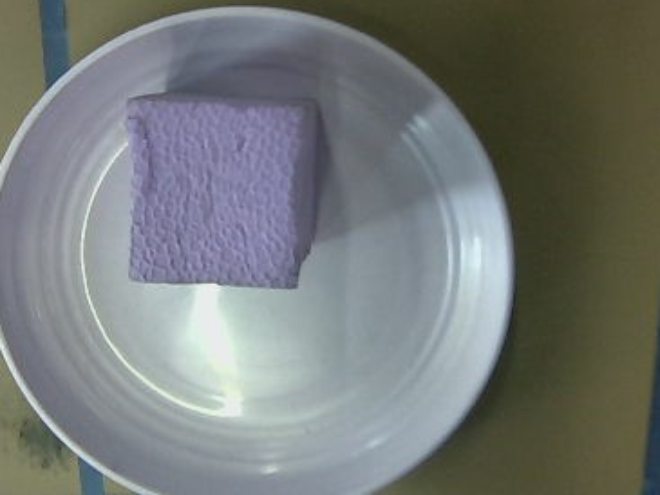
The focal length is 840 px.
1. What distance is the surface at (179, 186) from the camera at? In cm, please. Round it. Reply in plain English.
The surface at (179, 186) sits 26 cm from the camera.
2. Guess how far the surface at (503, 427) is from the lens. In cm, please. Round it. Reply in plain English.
Along the camera's viewing axis, the surface at (503, 427) is 35 cm out.
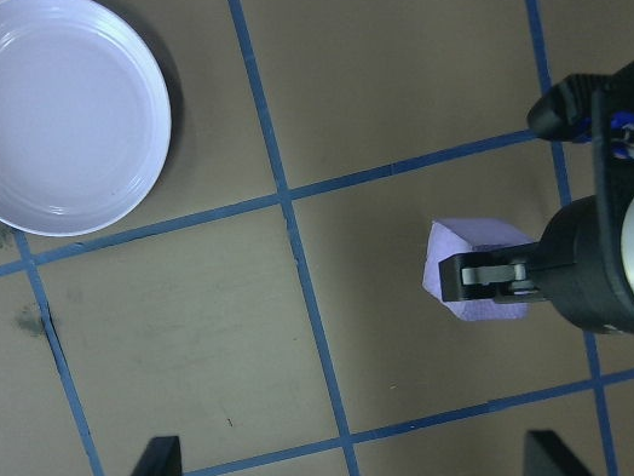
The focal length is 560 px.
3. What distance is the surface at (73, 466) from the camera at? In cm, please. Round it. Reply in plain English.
The surface at (73, 466) sits 53 cm from the camera.
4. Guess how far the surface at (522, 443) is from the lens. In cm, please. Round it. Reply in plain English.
Along the camera's viewing axis, the surface at (522, 443) is 53 cm out.
